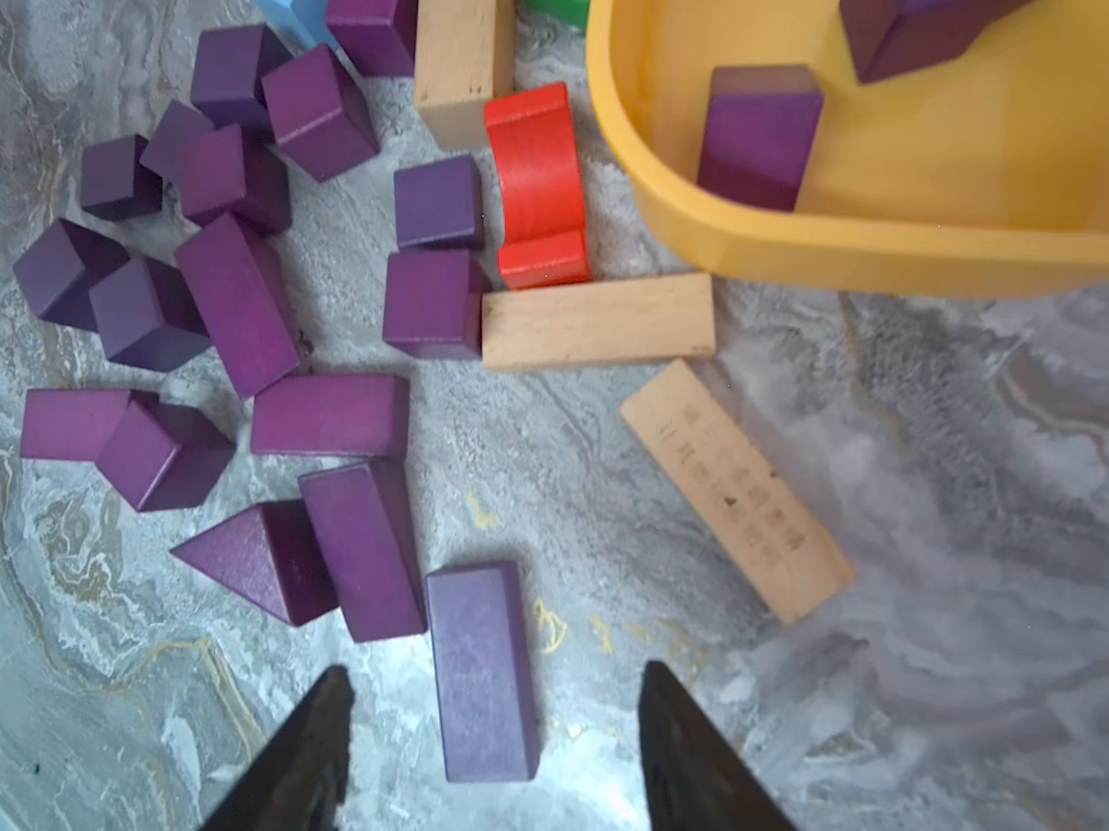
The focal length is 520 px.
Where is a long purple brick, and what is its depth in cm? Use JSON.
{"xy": [354, 497], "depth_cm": 18.0}
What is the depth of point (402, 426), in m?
0.196
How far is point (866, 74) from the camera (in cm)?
16.5
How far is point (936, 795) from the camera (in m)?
0.147
